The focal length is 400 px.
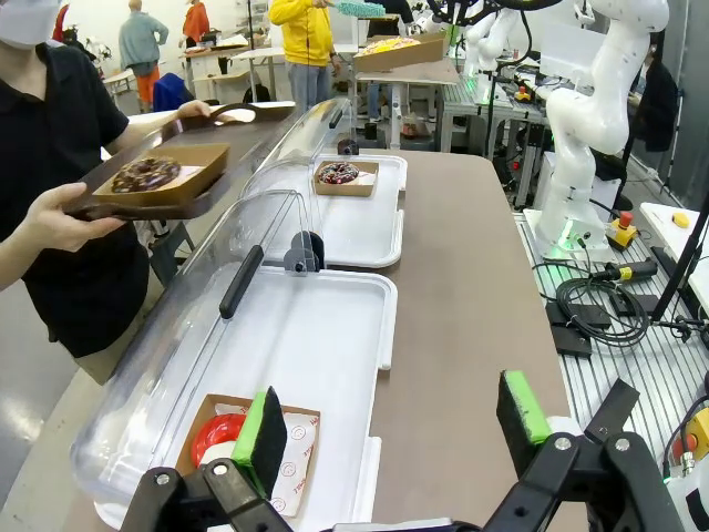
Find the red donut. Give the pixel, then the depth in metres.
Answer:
[216,436], 0.398 metres

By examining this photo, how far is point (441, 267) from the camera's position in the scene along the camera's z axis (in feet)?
2.24

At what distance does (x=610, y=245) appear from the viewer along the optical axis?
3.215ft

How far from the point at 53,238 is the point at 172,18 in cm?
475.9

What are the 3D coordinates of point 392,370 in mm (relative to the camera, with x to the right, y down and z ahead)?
(51, 130, 515)

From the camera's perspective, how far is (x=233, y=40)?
3720 mm

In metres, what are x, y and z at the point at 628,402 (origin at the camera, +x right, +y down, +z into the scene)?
(0.496, 0.236, 0.578)

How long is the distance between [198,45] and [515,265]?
4.22 metres

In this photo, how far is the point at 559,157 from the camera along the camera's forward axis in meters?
0.87

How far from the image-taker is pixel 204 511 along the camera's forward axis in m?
0.09

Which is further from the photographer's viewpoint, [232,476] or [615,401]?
[615,401]

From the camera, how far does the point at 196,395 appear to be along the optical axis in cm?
47.2

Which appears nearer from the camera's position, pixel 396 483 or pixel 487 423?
pixel 396 483

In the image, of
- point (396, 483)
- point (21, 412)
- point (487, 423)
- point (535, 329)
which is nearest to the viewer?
point (396, 483)

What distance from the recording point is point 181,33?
12.565 feet

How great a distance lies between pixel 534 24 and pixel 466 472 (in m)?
4.01

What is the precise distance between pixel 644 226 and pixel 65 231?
129.44 inches

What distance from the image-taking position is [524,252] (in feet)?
2.35
